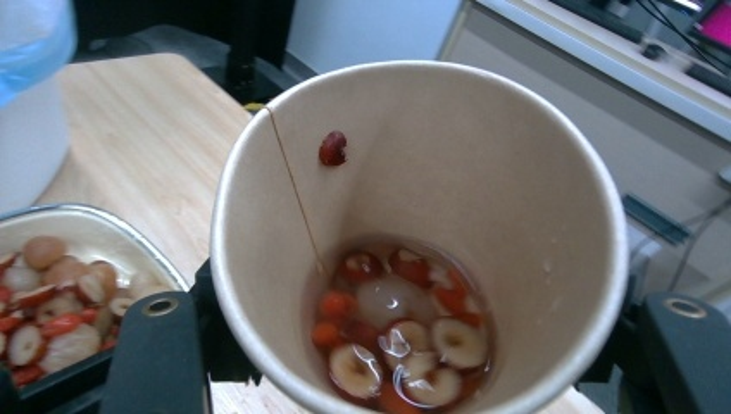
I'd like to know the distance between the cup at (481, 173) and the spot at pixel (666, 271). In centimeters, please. The distance separating the cup at (481, 173) and the spot at pixel (666, 271) is roughly 147.2 centimeters.
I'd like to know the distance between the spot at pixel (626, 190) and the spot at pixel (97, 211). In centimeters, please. The distance separating the spot at pixel (626, 190) and the spot at pixel (97, 211) is roughly 138.3 centimeters.
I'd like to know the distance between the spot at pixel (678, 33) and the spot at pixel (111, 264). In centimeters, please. The distance separating the spot at pixel (678, 33) and the spot at pixel (111, 264) is roughly 215.9 centimeters.
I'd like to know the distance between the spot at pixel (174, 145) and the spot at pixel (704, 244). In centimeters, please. The distance separating the spot at pixel (174, 145) and the spot at pixel (704, 244) is roughly 142.1 centimeters.
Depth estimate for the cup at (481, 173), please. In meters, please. From where the picture was taken, the cup at (481, 173) is about 0.112 meters away.
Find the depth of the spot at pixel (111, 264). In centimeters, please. The spot at pixel (111, 264) has a depth from the camera of 23.5 centimeters.
